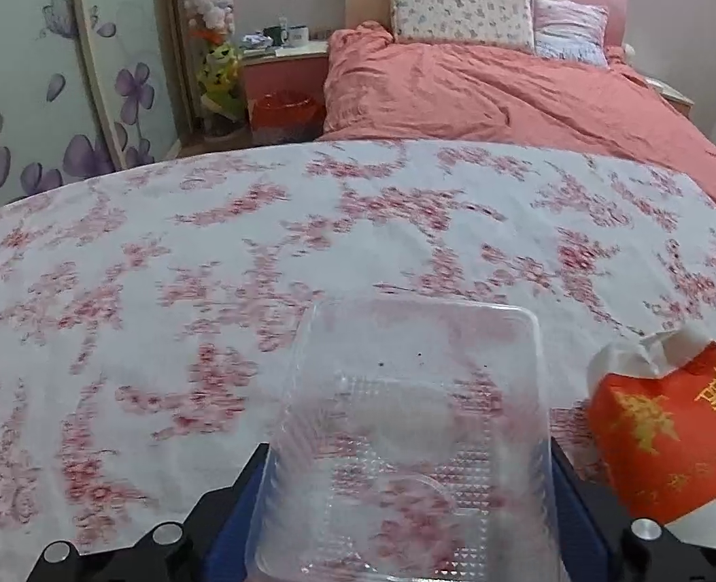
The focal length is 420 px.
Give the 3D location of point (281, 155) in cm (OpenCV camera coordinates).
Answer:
(-5.6, -9.6, 28.5)

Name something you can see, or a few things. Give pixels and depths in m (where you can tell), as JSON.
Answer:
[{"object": "floral tablecloth", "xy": [71, 333], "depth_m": 0.176}, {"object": "clear plastic tray", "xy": [411, 462]}, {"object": "nightstand", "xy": [284, 75], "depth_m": 1.722}]

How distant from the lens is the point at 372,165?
0.270 meters

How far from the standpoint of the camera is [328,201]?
239 mm

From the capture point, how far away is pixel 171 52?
5.798ft

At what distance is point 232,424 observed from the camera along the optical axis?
0.141 metres

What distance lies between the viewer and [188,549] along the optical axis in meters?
0.068

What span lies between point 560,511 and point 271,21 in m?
2.327

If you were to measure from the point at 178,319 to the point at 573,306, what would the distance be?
18.1cm

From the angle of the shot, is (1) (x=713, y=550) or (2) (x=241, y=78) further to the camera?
(2) (x=241, y=78)

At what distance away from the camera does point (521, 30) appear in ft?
5.278

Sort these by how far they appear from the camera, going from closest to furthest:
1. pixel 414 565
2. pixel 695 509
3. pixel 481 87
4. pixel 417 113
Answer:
1. pixel 695 509
2. pixel 414 565
3. pixel 417 113
4. pixel 481 87

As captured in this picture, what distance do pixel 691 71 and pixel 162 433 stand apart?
3.200 m

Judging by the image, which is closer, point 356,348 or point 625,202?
point 356,348

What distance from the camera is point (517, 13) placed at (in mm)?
1582

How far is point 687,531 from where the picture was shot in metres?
0.069

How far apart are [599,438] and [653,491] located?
31mm

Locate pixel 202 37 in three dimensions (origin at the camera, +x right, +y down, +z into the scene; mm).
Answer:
(-795, -1266, 1706)
